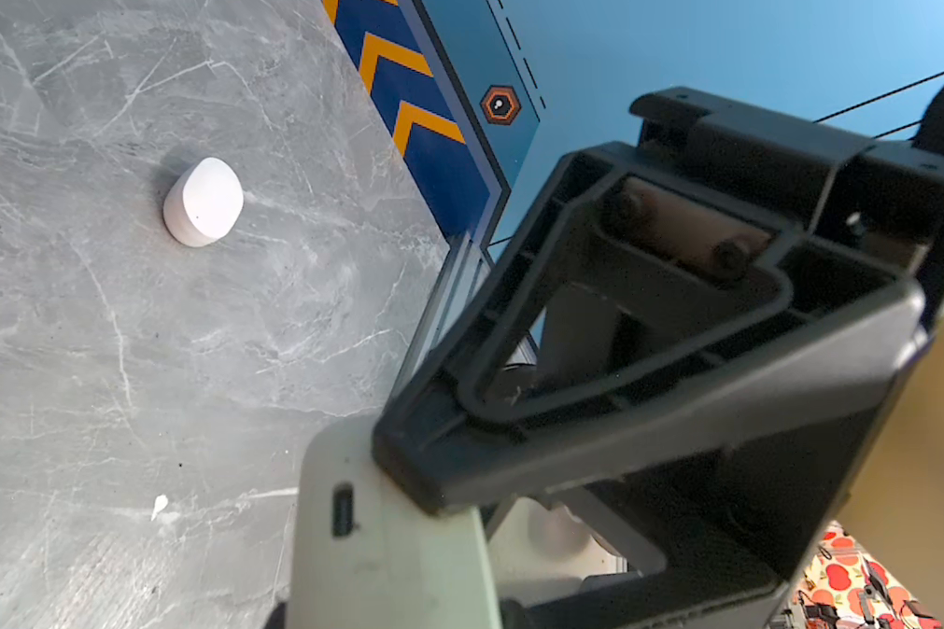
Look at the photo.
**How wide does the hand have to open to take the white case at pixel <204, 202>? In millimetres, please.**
About 58 mm across.

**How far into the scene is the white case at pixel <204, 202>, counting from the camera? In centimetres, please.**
Looks like 39.4 cm.

